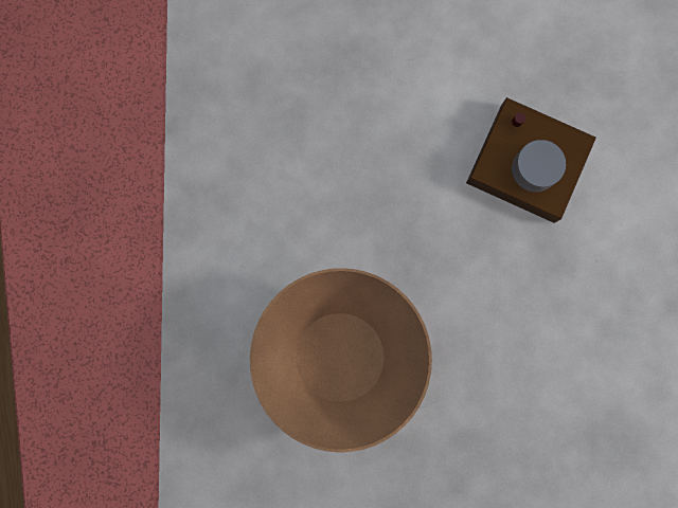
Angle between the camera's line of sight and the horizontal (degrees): 83°
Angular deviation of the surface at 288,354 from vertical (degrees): 35°
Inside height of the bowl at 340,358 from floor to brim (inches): 1.6 in
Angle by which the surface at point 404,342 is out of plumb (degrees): 34°
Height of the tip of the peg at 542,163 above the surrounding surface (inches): 0.6 in
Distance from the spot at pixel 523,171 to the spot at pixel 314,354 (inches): 7.4 in
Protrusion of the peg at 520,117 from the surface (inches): 0.3 in
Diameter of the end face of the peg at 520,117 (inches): 0.3 in
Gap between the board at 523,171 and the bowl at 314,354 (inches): 3.9 in
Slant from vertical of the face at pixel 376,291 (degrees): 31°
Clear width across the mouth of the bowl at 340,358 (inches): 4.4 in
